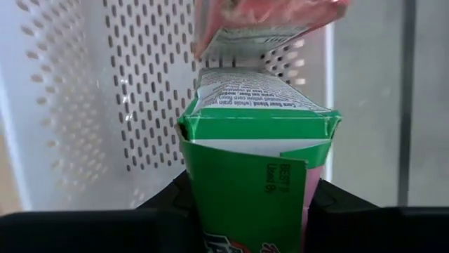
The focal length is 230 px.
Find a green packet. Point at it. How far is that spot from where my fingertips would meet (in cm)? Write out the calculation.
Where the fingertips would meet: pixel (245, 163), depth ≈ 10.9 cm
Green packet: pixel (256, 131), depth ≈ 5.6 cm
Ahead = object depth − fingertip depth = 5.6 − 10.9 = -5.3 cm
Right of the fingertips ≈ -0.2 cm
Down from the fingertips ≈ -1.7 cm
Straight-line distance = √(ahead² + right² + down²) = √((-5.3)² + (-0.2)² + (-1.7)²) = 5.6 cm
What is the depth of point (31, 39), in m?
0.107
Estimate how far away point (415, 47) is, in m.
0.224
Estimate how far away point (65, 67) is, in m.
0.132
